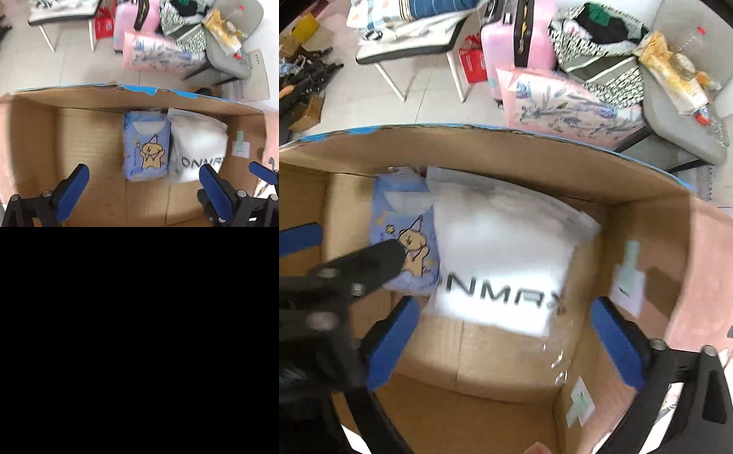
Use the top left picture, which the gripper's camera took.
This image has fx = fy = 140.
<question>What is the distance between the camera and the cardboard box at (32, 143)?
[a] 5 cm
[b] 12 cm</question>
<answer>[b]</answer>
<question>What's the length of the vector from the blue pack at (146, 147) to the cardboard box at (32, 143)?
[a] 7 cm
[b] 21 cm
[c] 15 cm
[d] 11 cm</question>
<answer>[c]</answer>
<question>How much depth separates the surface at (205, 105) from the surface at (188, 207)?
[a] 3 cm
[b] 7 cm
[c] 15 cm</question>
<answer>[b]</answer>
